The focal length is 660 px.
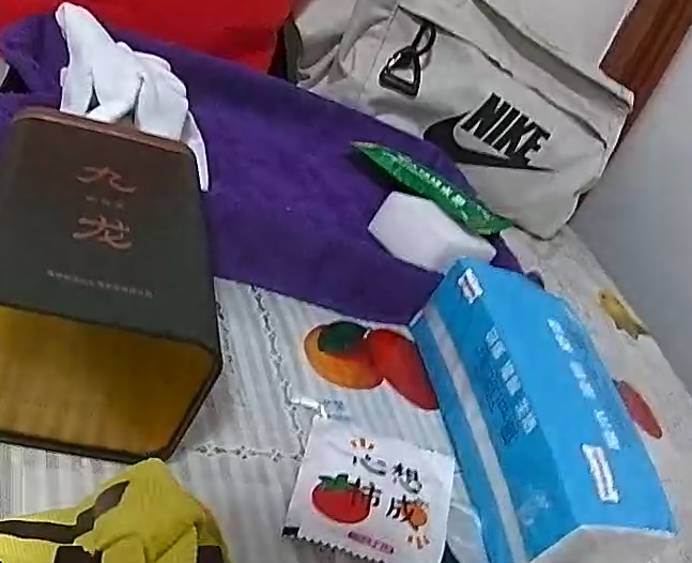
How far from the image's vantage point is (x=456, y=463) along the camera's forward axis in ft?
1.00

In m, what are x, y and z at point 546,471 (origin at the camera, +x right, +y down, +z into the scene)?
(0.085, 0.071, 0.253)

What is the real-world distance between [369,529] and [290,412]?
0.06m

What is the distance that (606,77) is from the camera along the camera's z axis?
1.970 feet

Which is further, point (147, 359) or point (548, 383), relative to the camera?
point (548, 383)

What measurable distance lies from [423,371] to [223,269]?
0.12 meters

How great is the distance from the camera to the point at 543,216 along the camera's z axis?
0.62 metres

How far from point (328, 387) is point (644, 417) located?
305mm

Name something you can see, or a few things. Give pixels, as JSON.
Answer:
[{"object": "purple towel", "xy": [287, 192]}]

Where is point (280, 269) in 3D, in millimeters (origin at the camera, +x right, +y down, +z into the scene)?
(-32, -6, 320)

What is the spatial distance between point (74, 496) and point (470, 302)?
20.9 cm

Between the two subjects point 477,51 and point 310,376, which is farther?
point 477,51

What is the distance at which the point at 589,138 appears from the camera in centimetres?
60.8

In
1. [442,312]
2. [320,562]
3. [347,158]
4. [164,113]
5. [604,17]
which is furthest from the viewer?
[604,17]

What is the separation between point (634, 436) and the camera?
296 millimetres

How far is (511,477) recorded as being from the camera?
0.881 feet

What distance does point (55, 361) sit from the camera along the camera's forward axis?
171 mm

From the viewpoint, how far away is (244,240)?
0.30m
